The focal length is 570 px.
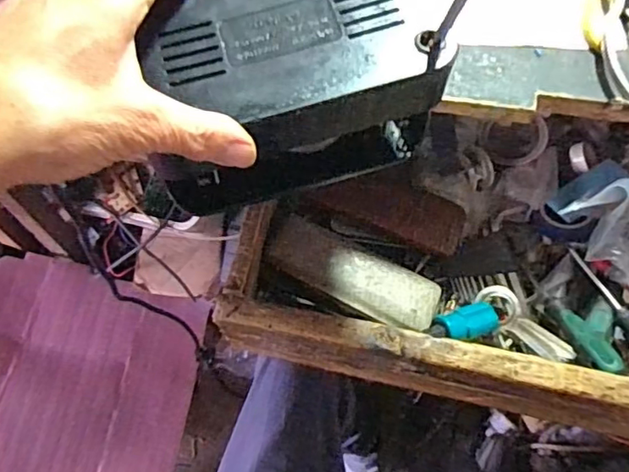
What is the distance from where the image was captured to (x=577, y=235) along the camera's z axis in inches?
21.34

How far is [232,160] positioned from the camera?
265mm

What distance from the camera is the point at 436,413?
111.9cm

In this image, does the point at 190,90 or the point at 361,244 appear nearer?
the point at 190,90

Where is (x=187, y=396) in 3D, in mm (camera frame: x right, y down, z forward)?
(-231, 287, 1034)

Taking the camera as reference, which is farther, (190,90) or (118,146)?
(190,90)

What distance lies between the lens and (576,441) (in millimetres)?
1003

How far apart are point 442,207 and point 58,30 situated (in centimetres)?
40.4

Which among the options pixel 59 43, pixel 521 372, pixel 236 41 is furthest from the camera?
pixel 521 372

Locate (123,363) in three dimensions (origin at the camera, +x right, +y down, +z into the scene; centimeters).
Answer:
(-34.0, 22.5, 100.1)

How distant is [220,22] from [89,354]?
84.2 cm

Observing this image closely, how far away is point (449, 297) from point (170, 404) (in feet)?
2.143

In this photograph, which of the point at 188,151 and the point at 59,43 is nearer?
the point at 59,43

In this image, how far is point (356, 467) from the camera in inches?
37.96

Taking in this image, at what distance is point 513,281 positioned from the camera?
0.539 metres

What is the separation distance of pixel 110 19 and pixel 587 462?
1.020m

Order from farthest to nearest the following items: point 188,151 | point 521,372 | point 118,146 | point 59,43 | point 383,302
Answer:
point 383,302 → point 521,372 → point 188,151 → point 118,146 → point 59,43

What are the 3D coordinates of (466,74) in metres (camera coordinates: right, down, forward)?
(0.107, -0.115, 0.412)

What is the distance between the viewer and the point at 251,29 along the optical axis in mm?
285

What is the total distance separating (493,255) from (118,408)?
71.5 centimetres

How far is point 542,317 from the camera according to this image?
530 mm

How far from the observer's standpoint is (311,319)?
42.4 cm

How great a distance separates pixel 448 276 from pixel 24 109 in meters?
0.424
